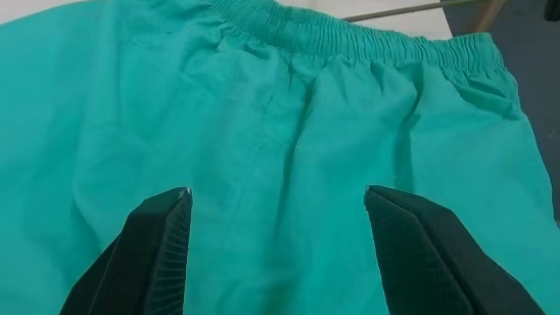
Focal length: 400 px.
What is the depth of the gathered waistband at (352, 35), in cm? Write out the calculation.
Actual size ~ 18.5 cm
Edge pixels: (213, 6), (502, 67)
Size in pixels = sqrt((502 - 213)**2 + (67 - 6)**2) = 295 px
Distance = focal length * actual size / size in pixels = 400 * 18.5 / 295 = 25.1 cm
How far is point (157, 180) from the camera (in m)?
0.177
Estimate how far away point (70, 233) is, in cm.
16.0
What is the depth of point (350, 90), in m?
0.216
